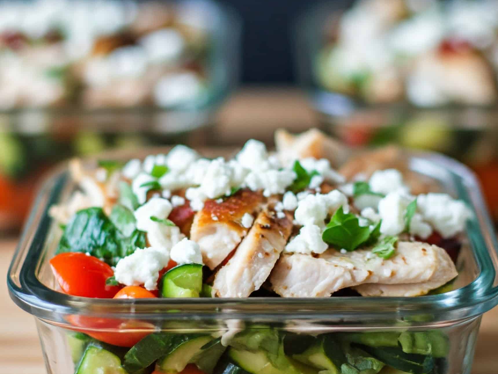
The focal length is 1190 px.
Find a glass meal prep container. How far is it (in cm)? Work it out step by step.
Pixel: (264, 323)
Opposite edges: (47, 366), (471, 355)
Apparent size = √((471 − 47)² + (366 − 355)²) = 424 px
True size ≈ 12.9 cm
Distance = focal length × true size / apparent size = 1190 × 12.9 / 424 = 36.2 cm
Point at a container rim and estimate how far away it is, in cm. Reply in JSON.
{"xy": [271, 307], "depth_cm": 34.6}
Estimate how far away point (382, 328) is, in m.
0.353
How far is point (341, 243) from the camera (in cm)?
37.7
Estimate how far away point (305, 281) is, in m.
0.362
